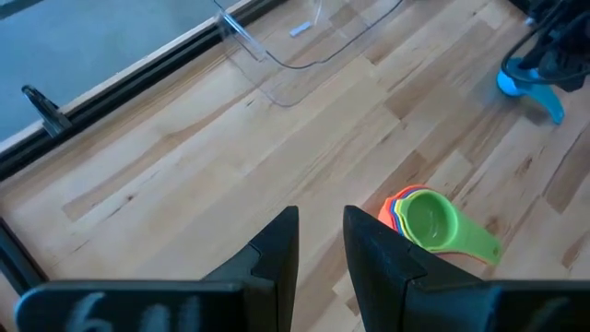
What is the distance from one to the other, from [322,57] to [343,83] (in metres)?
0.06

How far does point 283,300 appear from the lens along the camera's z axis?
6.9 cm

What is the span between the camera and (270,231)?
0.08 metres

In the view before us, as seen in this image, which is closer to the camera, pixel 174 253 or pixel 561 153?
pixel 174 253

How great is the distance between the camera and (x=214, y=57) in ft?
1.45

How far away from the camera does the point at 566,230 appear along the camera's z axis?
0.43m

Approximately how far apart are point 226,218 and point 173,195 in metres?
0.07

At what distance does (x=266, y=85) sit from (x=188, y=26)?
0.15 m

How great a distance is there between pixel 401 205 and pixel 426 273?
0.961ft

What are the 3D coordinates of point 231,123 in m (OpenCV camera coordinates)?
(-0.090, -0.063, 0.414)

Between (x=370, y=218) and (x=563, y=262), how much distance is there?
1.614 ft

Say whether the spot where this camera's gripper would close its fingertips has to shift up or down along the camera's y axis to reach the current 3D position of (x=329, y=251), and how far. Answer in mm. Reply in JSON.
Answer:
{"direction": "down", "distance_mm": 85}

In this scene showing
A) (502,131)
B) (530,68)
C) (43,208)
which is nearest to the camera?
(43,208)

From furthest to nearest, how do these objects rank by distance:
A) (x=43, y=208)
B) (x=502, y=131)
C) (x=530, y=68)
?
(x=502, y=131), (x=530, y=68), (x=43, y=208)

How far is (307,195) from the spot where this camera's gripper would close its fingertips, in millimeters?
287

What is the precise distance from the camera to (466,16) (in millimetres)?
545

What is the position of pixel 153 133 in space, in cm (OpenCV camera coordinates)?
(-19.0, -4.7, 39.4)

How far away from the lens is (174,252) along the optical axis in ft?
1.16

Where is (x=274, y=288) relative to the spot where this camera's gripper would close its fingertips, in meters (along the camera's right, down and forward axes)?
(-0.014, 0.003, -0.053)

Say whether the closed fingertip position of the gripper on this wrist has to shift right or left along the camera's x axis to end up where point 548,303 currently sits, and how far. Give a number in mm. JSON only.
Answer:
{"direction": "right", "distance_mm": 21}

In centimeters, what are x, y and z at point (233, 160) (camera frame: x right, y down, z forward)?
(-8.4, -1.0, 39.7)

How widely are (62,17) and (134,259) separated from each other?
0.38 m

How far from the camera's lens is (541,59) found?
400 millimetres

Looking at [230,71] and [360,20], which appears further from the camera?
[360,20]

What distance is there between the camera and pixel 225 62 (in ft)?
1.45

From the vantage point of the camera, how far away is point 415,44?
506 mm
